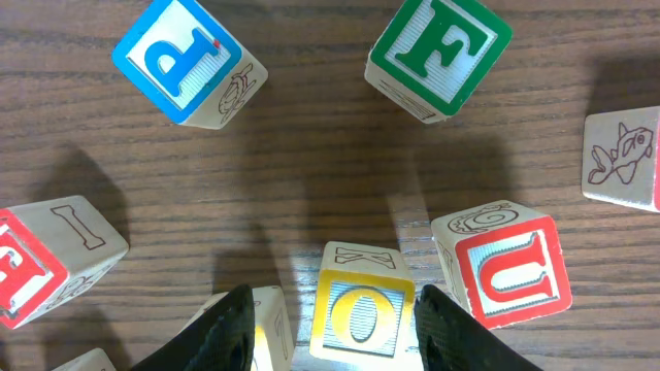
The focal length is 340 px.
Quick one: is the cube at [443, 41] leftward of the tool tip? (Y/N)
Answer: N.
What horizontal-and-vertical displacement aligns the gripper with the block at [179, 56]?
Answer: Left by 4.3 cm; up by 6.4 cm.
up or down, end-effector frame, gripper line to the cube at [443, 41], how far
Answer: Up by 6.7 cm.
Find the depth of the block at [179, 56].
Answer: 9.6 cm.
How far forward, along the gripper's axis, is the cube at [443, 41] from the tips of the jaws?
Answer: 2.9 cm.
